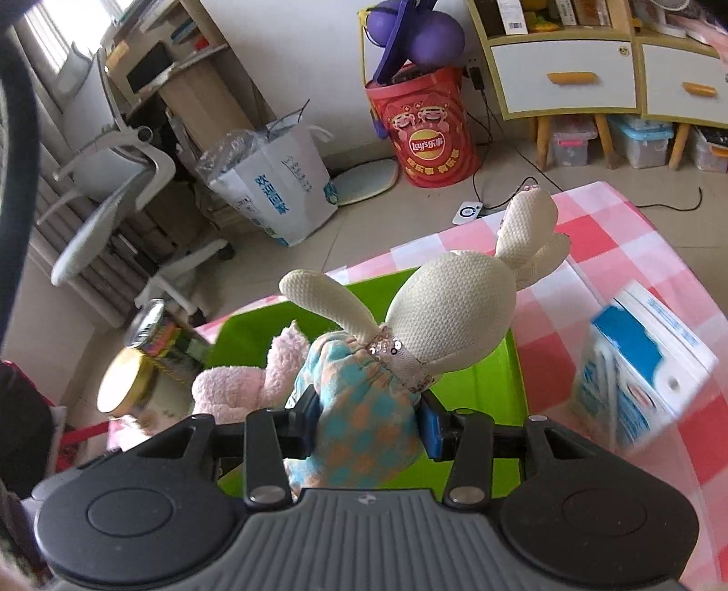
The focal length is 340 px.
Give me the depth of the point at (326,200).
approximately 105.0 cm

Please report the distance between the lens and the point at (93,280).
approximately 113.6 cm

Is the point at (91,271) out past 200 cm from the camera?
no

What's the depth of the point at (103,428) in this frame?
approximately 84.1 cm

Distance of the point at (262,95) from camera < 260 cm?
yes

